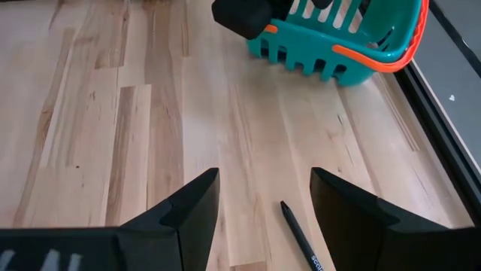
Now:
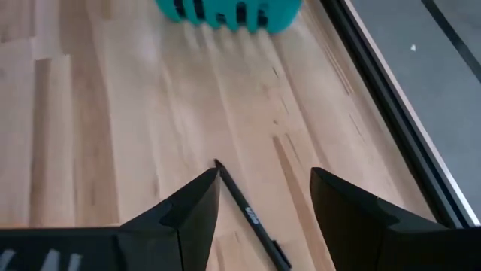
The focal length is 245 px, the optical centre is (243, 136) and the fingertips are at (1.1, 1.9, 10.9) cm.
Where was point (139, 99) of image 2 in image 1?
[210, 136]
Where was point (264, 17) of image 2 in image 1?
[339, 72]
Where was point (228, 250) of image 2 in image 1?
out of view
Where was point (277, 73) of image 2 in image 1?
[342, 122]
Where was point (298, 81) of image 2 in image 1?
[363, 132]
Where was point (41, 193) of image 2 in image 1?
[116, 211]
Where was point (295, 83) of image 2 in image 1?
[360, 133]
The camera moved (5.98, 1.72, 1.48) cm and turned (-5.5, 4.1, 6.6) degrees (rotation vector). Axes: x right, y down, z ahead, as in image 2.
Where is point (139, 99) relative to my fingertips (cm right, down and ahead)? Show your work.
Same point in image 1: (210, 136)
Lens distortion: small
With the camera's turn undone = (210, 136) rotated by (5.5, -4.1, -6.6) degrees = (191, 117)
Parallax in x = 191 - 139 = 52 px
Pixels from centre = 191 - 243 = -52 px
Depth = (focal length · move right - pixels from centre · move ahead) / parallax = (245 · 5.98 - (-52) · 1.48) / 52 = (1465.1 - (-76.96)) / 52 = 1542.06 / 52 = 29.7 cm
Right of the camera = (x - centre x) · depth / focal length = (139 - 243) · 29.7 / 245 = -12.6 cm
Down from the camera = (y - centre y) · depth / focal length = (99 - 136) · 29.7 / 245 = -4.5 cm
Offset = (right, down, depth) - fingertips = (-12.6, -4.5, 29.7) - (1.1, 1.9, 10.9) = (-13.7, -6.4, 18.8) cm
Would the fingertips close on that exact spot? no
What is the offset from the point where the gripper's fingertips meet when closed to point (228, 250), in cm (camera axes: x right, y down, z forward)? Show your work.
Same point in image 1: out of view, so can't triangulate
Estimated depth ≈ 23.9 cm
Right of the camera = (x - centre x) · depth / focal length = (228 - 243) · 23.9 / 245 = -1.5 cm
Down from the camera = (y - centre y) · depth / focal length = (250 - 136) · 23.9 / 245 = 11.1 cm
Offset = (right, down, depth) - fingertips = (-1.5, 11.1, 23.9) - (1.1, 1.9, 10.9) = (-2.6, 9.2, 13.0) cm
Would the fingertips close on that exact spot? no
